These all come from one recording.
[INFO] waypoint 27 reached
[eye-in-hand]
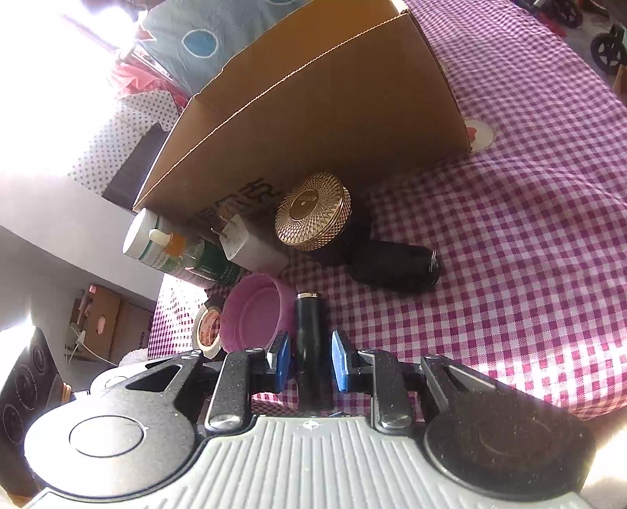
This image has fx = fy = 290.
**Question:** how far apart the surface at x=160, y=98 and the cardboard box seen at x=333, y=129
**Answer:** 1378 millimeters or so.

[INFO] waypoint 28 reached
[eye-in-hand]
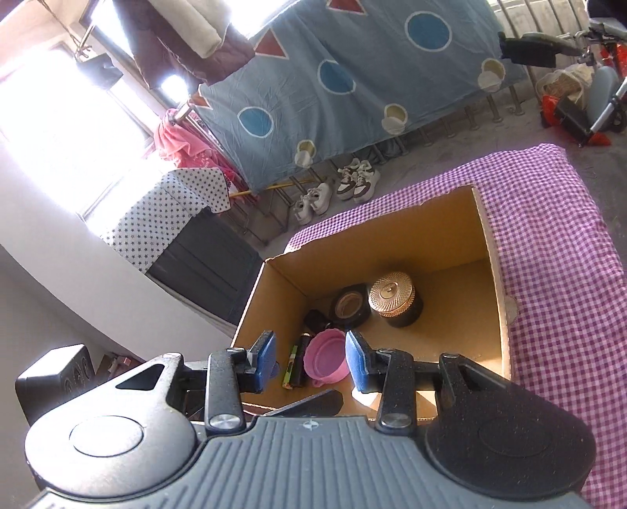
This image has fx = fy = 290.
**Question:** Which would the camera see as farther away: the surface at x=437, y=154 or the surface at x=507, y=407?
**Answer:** The surface at x=437, y=154 is farther.

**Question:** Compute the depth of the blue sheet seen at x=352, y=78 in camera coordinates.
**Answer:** It's roughly 1143 millimeters from the lens.

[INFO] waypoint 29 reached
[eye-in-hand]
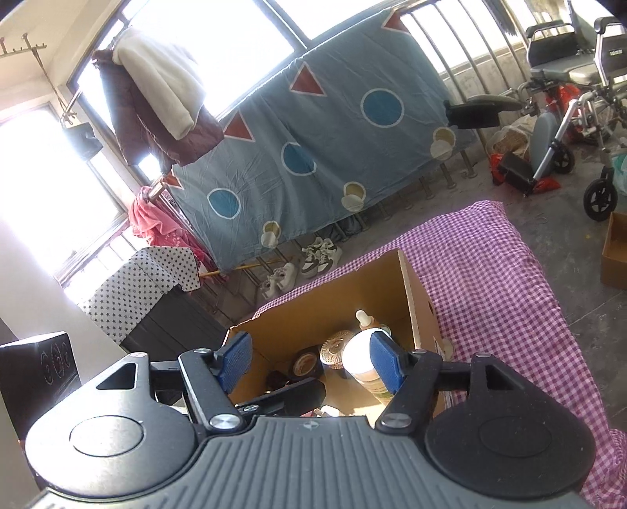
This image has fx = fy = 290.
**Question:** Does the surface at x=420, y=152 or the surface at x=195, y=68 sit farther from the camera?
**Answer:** It's the surface at x=420, y=152.

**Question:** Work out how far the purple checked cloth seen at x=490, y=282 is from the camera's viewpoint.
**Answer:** Maybe 322 millimeters.

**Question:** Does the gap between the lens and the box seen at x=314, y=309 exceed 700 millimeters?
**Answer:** no

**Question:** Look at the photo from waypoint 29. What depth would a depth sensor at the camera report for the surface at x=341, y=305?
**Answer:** 380 millimeters, roughly.

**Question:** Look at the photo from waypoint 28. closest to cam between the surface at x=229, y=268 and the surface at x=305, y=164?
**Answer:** The surface at x=229, y=268.

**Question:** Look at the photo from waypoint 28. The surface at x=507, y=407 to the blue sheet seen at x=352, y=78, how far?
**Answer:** Around 1425 millimeters, point to point.

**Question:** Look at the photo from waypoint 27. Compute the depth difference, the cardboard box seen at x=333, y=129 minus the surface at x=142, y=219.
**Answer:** Estimated -69 millimeters.

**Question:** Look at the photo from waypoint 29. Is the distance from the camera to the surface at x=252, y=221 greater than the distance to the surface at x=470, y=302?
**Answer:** yes

